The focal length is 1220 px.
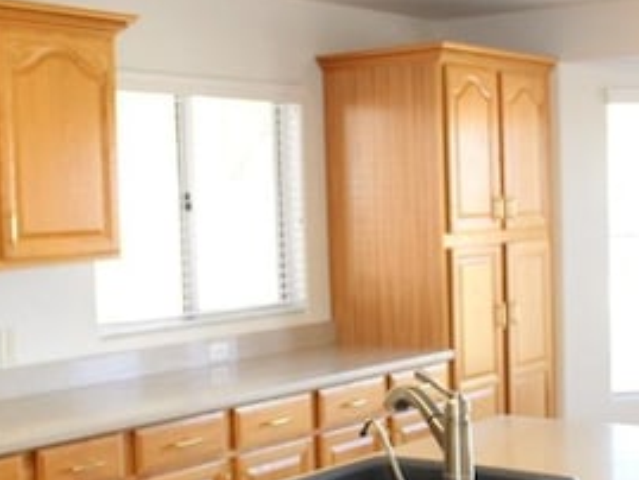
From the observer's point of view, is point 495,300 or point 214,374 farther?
point 495,300

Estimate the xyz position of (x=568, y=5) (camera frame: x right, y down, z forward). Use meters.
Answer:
(1.19, -1.11, 5.89)

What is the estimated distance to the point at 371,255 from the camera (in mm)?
5410

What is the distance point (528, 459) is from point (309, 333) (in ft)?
8.07

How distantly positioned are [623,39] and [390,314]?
5.65 feet

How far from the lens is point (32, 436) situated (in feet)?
11.4

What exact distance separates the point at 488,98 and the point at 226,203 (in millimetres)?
1274

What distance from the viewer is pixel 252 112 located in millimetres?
5243

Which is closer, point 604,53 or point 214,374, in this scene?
point 214,374

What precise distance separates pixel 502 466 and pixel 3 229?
1.74m

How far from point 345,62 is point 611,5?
1.33 metres

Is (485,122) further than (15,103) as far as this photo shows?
Yes

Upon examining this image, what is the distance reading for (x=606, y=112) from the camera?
6.24 metres

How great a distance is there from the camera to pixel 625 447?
3145 millimetres

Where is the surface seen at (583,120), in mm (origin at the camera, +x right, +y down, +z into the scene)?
(1315, -596, 6109)

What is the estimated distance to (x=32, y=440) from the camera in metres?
3.46

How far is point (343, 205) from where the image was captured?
5.50m

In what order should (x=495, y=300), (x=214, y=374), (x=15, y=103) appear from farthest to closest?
(x=495, y=300)
(x=214, y=374)
(x=15, y=103)

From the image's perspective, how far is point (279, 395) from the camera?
431 cm

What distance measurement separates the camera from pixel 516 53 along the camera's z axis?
18.8 feet

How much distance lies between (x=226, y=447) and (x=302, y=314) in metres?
1.39

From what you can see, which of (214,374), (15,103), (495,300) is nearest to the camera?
(15,103)

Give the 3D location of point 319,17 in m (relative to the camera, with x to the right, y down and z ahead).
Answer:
(0.00, -0.99, 5.54)
